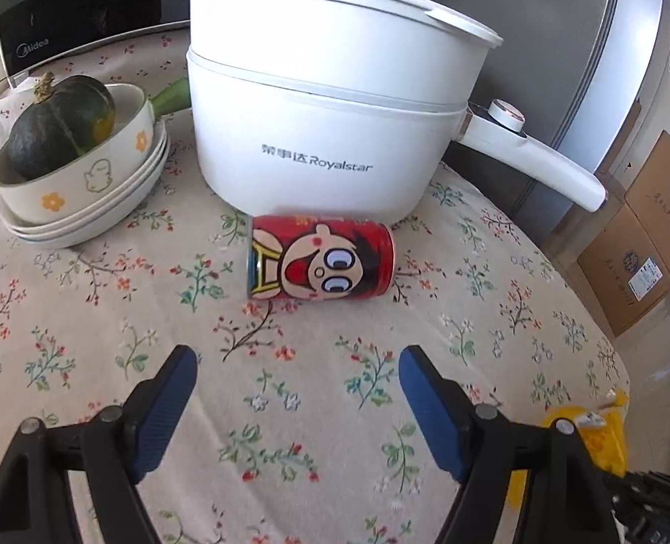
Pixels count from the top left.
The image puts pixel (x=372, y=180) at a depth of 18.4 cm.
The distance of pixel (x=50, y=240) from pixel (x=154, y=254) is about 8.5 cm.
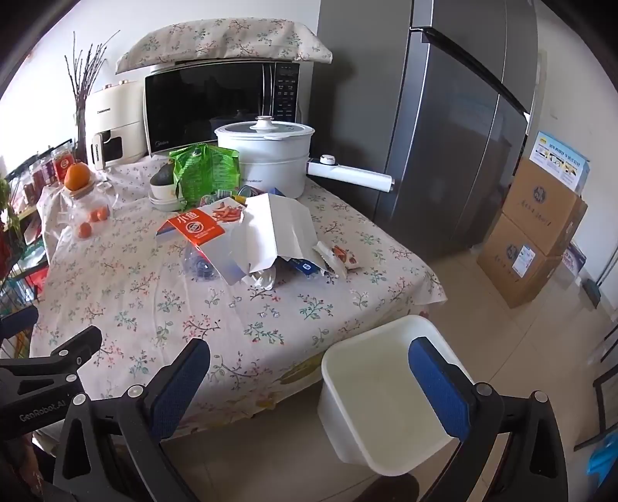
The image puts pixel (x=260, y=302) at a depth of 32.9 cm.
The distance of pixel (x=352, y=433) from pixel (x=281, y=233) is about 28.5 cm.
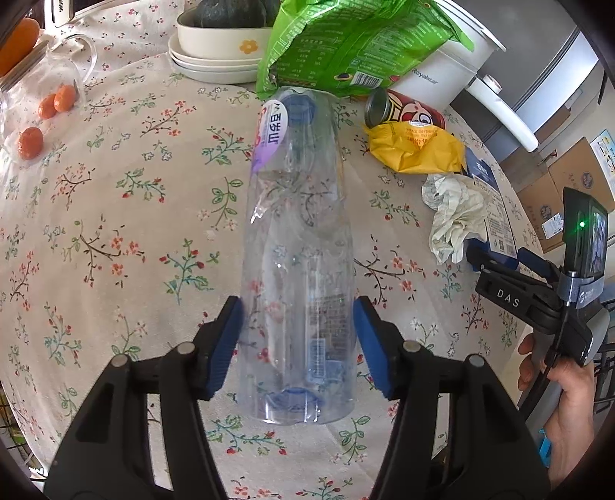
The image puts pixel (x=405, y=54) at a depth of 15.6 cm.
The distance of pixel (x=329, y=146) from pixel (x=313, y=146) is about 1.3 cm.
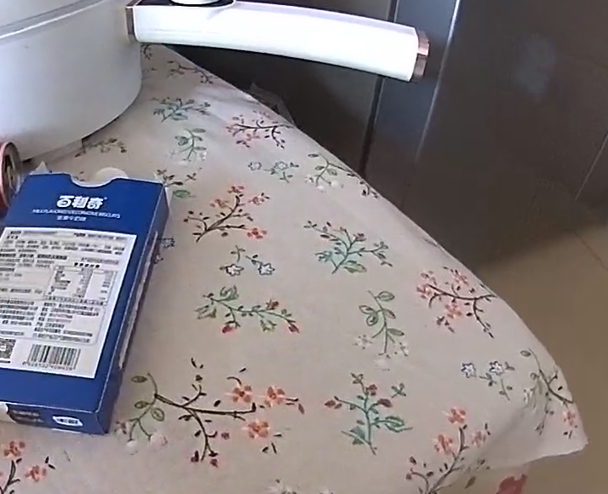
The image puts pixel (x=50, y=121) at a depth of 33.0 cm.
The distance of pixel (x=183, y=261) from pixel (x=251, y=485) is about 13.9 cm.
